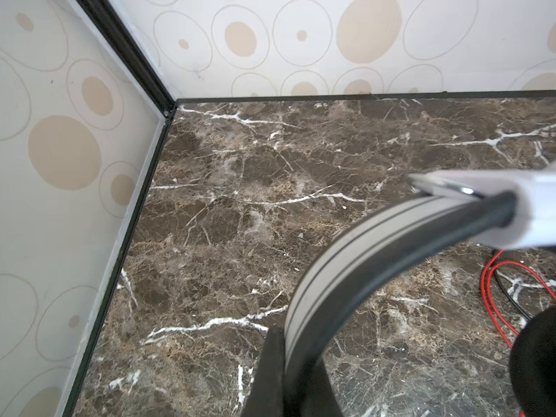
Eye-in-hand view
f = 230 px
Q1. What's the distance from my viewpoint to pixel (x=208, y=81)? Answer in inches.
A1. Around 20.0 inches.

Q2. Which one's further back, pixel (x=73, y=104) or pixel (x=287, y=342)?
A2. Pixel (x=73, y=104).

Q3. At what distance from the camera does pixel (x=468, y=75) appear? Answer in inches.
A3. Around 16.8 inches.

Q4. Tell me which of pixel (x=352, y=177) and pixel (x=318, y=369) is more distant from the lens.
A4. Pixel (x=352, y=177).

